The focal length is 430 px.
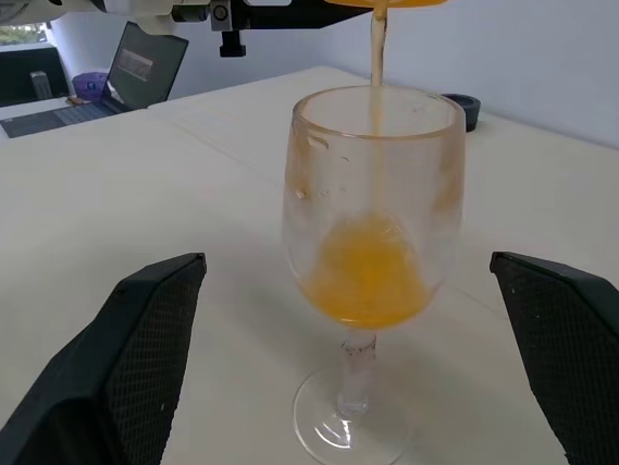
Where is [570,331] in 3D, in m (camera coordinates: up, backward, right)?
(-0.017, -0.074, 0.045)

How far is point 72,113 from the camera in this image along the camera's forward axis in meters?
0.888

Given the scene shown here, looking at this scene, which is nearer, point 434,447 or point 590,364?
point 590,364

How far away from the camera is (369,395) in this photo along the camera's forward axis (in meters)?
0.248

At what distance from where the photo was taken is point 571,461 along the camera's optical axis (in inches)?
2.90

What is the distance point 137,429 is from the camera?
0.064m

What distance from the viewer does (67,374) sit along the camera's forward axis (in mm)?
57

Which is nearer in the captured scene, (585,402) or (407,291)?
(585,402)

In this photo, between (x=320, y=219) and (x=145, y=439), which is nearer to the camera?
(x=145, y=439)

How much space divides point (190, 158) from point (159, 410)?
18.30 inches

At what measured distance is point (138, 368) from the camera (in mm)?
65

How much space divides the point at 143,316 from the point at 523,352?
0.075 meters

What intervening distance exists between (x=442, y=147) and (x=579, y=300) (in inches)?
3.42

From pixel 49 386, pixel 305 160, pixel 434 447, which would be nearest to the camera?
pixel 49 386

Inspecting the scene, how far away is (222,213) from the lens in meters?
0.405

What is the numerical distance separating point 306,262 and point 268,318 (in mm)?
135

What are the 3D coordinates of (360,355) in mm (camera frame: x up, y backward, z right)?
(-64, -224, 26)

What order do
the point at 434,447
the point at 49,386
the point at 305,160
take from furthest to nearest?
the point at 434,447 > the point at 305,160 > the point at 49,386

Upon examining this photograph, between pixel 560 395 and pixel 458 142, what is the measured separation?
0.371ft

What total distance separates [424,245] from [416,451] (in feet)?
0.409

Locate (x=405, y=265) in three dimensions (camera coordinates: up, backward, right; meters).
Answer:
(-0.012, -0.162, 0.036)

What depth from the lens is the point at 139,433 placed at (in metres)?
0.065

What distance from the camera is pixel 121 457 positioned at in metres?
0.061
